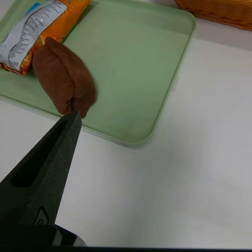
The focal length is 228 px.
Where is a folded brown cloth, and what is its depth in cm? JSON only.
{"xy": [65, 78], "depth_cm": 32.1}
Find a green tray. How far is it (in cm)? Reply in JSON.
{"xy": [139, 69], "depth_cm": 38.9}
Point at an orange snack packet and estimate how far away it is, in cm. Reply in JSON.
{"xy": [37, 29], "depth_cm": 37.9}
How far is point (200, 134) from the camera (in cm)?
34.2
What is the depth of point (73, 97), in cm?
32.3
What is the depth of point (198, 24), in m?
0.410
